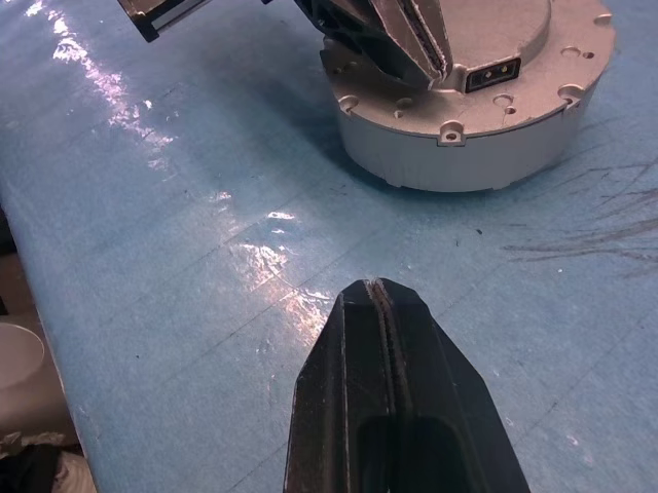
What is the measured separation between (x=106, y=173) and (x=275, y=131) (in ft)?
0.283

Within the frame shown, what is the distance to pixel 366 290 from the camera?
8.8 cm

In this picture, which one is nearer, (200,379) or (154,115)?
(200,379)

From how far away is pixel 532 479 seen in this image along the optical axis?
105mm

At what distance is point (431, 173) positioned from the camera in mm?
136

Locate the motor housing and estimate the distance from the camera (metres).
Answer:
(452, 154), 0.128 metres

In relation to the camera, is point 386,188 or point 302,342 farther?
point 386,188

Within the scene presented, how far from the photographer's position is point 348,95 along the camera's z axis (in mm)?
136

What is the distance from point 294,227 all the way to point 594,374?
0.360 ft

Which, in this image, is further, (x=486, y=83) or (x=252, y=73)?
(x=252, y=73)

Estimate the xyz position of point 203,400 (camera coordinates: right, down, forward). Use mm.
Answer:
(-39, 50, 131)

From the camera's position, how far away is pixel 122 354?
14.4cm

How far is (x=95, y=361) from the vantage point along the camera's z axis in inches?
5.74

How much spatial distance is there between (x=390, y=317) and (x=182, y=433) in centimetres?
8.9

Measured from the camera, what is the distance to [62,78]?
249 millimetres

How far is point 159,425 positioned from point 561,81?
168 mm

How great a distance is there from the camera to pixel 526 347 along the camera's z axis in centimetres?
12.3

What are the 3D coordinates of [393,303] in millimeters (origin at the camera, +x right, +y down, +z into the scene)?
(14, 11, 79)
